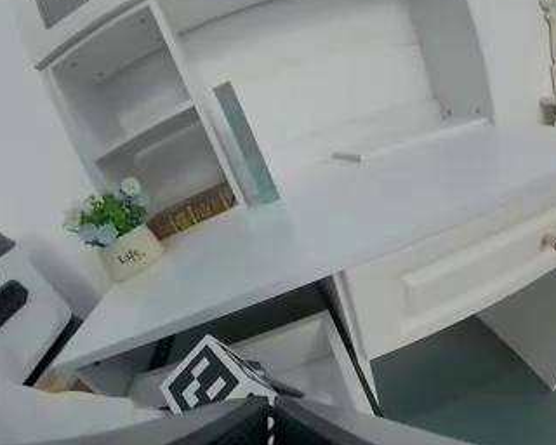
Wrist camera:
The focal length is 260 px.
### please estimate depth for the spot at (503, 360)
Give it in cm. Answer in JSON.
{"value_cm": 67.6}

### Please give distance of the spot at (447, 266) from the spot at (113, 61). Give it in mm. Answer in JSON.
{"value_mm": 853}

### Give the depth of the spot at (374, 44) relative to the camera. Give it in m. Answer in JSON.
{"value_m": 0.741}

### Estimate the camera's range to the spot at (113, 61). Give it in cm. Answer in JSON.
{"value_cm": 59.8}

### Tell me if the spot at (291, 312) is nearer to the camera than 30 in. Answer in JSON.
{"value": true}

